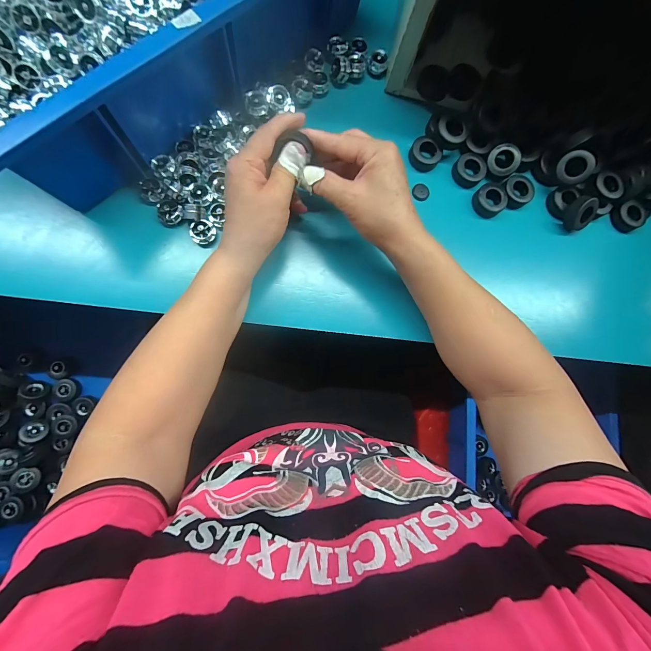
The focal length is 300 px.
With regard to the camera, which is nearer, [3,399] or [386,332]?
[386,332]

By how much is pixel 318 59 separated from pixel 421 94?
0.437 ft

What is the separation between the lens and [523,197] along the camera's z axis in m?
0.37

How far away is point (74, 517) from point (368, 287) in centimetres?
30.1

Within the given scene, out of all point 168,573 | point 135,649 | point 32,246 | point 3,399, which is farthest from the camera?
point 3,399

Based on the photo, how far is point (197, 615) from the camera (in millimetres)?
151

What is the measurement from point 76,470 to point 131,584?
0.10 meters

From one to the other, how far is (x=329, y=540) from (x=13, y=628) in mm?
161

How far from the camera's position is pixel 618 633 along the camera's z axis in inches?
5.46

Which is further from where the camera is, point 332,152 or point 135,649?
point 332,152

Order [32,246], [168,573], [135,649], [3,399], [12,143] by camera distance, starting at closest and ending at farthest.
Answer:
[135,649] < [168,573] < [12,143] < [32,246] < [3,399]

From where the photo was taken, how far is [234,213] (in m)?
0.26

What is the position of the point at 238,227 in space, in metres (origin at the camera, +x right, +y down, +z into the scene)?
(-0.075, -0.085, 0.262)

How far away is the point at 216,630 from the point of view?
0.15 metres

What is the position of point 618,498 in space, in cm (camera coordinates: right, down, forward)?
(18.6, 11.0, 19.2)

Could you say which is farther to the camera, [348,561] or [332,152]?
[332,152]

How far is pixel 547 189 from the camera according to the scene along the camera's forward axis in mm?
398

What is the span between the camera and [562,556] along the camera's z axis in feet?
0.58

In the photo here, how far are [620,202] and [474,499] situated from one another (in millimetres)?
432

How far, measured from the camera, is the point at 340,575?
0.17 meters

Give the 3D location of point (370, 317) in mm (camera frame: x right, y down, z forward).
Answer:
(50, -9, 336)

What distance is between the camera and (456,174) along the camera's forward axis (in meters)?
0.37

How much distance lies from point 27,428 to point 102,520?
0.44 metres
